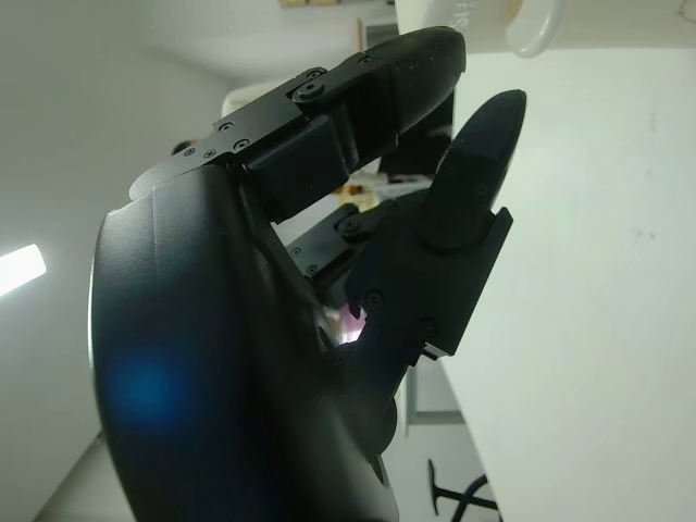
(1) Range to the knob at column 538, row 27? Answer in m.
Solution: It's about 0.116 metres away.
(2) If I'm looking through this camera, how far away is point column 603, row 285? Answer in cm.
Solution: Somewhere near 26.4 centimetres.
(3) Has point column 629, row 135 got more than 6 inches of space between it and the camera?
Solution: Yes.
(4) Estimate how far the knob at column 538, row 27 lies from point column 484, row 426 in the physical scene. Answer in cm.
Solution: Roughly 61.2 centimetres.
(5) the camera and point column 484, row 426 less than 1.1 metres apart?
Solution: Yes.
